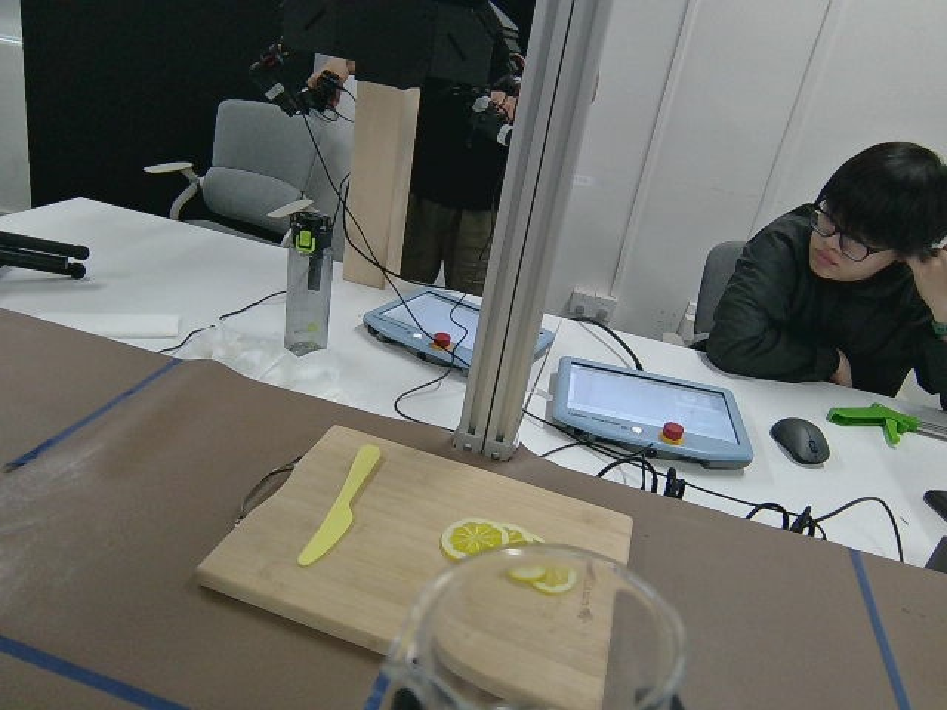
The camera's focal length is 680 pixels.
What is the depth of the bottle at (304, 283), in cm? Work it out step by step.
Physical size ~ 6.5 cm
Edge pixels: (288, 283), (331, 284)
Size in pixels = sqrt((331 - 288)**2 + (284 - 283)**2) = 43 px
Depth = focal length * physical size / size in pixels = 680 * 6.5 / 43 = 102.8 cm
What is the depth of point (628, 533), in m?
0.659
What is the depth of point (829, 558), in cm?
69.8
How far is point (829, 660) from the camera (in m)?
0.579
